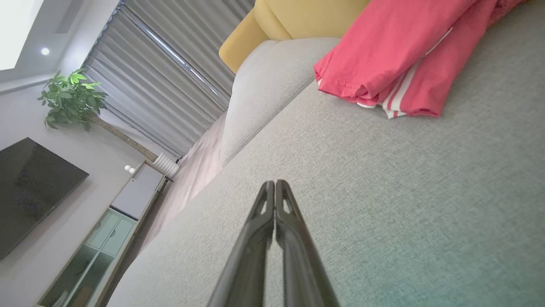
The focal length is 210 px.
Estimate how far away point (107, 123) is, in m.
3.00
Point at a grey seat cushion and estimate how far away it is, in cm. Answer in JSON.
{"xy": [265, 86], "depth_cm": 71.0}
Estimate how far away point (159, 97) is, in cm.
351.2
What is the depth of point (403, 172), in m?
0.16
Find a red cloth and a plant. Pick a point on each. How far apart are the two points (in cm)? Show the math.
Red cloth: pixel (392, 66), depth ≈ 17.1 cm
Plant: pixel (74, 101), depth ≈ 256.9 cm
Difference across the image ≈ 273.4 cm
Depth difference = 256.9 - 17.1 = 239.8 cm
Total distance = √(difference across the image² + depth difference²) = √(273.4² + 239.8²) = 363.7 cm
